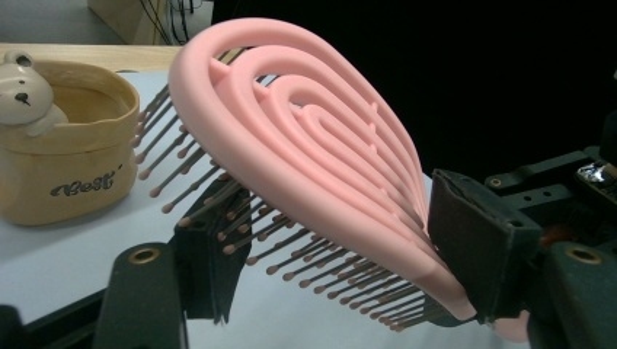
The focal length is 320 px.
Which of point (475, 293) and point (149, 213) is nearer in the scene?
point (475, 293)

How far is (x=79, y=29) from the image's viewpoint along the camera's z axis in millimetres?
1473

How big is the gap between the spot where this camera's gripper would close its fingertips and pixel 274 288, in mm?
140

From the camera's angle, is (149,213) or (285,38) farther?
(149,213)

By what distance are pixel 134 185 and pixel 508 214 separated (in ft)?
0.818

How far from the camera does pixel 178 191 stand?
10.09 inches

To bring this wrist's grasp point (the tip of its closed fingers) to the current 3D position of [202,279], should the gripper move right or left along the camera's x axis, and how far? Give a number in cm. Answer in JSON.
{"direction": "left", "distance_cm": 3.5}

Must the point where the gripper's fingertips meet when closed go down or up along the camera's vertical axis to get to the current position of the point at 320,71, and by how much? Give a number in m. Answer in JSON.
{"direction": "up", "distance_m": 0.040}

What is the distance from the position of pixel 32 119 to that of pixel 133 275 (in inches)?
5.23

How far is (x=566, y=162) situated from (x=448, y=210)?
0.127m

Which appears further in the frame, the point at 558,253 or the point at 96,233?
the point at 96,233

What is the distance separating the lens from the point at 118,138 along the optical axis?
0.613ft

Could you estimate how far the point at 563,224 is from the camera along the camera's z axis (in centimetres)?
15.9

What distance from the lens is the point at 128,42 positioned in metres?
1.544

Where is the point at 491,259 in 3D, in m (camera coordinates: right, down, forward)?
(0.041, 0.019, 0.071)

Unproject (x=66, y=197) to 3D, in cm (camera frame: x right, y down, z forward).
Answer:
(-14.3, 1.3, 18.4)

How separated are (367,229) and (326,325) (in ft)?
0.598

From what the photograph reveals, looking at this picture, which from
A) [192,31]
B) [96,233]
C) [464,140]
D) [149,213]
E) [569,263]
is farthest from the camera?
[192,31]

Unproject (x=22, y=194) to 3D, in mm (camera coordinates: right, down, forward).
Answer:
(-157, 11, 172)

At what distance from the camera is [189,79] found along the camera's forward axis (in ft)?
0.203

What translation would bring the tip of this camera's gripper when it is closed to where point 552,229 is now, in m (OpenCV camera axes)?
(0.115, 0.020, 0.047)

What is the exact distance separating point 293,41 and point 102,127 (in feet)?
0.440

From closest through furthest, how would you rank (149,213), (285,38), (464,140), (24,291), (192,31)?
(285,38), (24,291), (149,213), (464,140), (192,31)

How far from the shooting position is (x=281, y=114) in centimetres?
7.7

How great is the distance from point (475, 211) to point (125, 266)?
0.079m

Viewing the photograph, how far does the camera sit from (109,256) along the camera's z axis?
0.648 feet

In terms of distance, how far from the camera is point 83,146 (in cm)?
17.1
